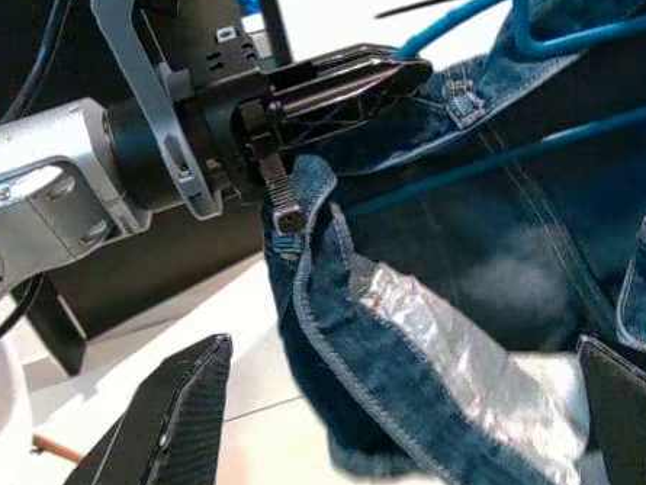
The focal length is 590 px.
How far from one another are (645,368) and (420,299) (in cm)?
17.5

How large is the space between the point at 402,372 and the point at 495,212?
103 mm

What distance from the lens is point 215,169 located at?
23.3 cm

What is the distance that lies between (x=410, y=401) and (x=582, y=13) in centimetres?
17.6

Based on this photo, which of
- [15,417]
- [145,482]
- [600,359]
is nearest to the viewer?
[145,482]

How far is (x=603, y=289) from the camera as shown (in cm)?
30.1

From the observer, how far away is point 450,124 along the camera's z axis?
0.27 m

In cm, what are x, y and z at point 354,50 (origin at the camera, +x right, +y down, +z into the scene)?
(1.3, -7.7, 23.9)

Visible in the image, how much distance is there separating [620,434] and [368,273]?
17.2 cm

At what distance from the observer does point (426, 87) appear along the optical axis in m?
0.26

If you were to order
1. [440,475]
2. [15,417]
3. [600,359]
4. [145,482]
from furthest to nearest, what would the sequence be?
1. [15,417]
2. [440,475]
3. [600,359]
4. [145,482]

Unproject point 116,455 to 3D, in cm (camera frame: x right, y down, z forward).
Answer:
(-2.7, 2.8, 7.8)

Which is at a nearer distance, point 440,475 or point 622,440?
point 622,440

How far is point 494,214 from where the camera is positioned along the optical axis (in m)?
0.29

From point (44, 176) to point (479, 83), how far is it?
7.18 inches

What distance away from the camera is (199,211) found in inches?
9.73

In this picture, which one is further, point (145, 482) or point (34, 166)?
point (34, 166)

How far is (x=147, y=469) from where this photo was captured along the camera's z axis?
74mm

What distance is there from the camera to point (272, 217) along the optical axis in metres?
0.23

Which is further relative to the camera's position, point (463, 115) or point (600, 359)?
point (463, 115)

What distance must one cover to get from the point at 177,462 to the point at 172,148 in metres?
0.17

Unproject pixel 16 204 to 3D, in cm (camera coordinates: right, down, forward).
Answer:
(-11.2, -1.4, 22.2)

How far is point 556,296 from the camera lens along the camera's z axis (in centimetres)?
30.7
